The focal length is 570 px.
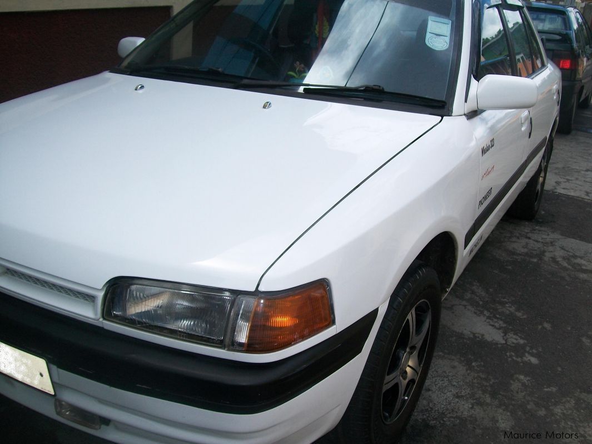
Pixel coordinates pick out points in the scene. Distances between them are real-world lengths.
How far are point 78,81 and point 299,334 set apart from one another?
1936 mm

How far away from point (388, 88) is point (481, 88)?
37 cm

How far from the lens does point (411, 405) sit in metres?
2.20

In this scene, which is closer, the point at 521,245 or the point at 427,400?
the point at 427,400

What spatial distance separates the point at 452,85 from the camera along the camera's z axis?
2275mm

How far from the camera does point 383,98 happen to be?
2.27 meters

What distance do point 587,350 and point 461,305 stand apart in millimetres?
671

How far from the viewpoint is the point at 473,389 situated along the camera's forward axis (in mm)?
2513

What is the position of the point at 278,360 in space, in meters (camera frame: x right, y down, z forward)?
(-0.04, 0.35, 1.43)

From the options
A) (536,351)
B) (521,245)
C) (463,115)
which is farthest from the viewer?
(521,245)

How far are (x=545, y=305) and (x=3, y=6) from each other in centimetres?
452

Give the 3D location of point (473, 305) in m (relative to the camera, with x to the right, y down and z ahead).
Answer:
(1.01, 0.48, 3.25)

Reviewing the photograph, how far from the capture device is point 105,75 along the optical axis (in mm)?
2766

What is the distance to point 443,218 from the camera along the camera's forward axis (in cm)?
201

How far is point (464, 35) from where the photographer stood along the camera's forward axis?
2406 mm

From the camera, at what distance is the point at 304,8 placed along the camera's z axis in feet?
8.61

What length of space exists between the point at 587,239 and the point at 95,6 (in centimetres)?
470

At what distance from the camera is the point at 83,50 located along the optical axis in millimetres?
5368

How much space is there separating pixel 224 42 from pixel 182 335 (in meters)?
1.73

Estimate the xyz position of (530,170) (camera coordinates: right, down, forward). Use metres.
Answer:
(1.51, -0.33, 3.67)

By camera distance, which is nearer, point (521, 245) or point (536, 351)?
point (536, 351)

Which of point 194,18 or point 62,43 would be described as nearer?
point 194,18

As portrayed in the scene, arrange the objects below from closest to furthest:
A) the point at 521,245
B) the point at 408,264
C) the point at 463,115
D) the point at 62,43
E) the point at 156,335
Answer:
the point at 156,335 < the point at 408,264 < the point at 463,115 < the point at 521,245 < the point at 62,43
